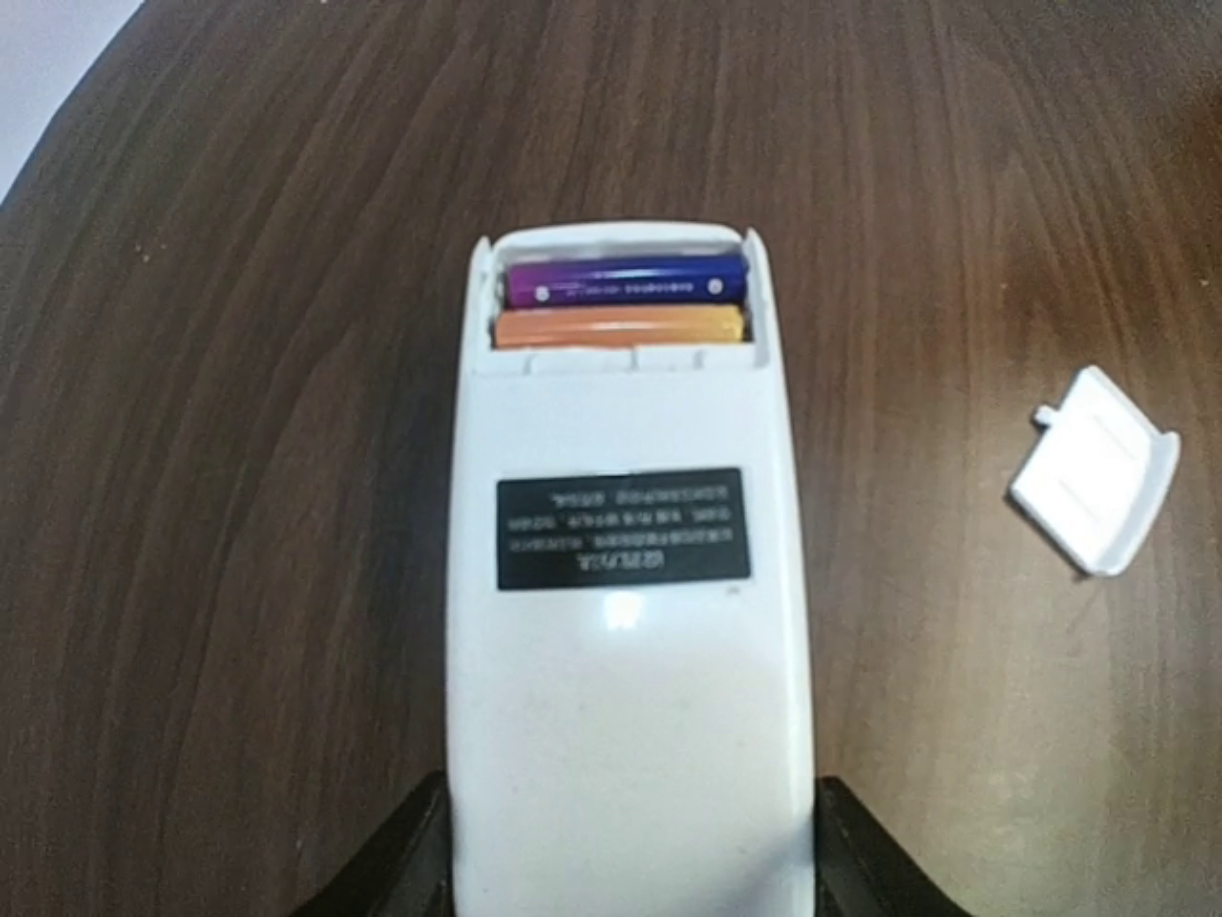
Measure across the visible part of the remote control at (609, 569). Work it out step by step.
Real span: about 5.2 cm
Edge pixels: (449, 569), (802, 569)
Span in pixels = 802 - 449 = 353 px
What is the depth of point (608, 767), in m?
0.081
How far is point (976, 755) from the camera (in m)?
0.120
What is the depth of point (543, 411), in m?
0.098
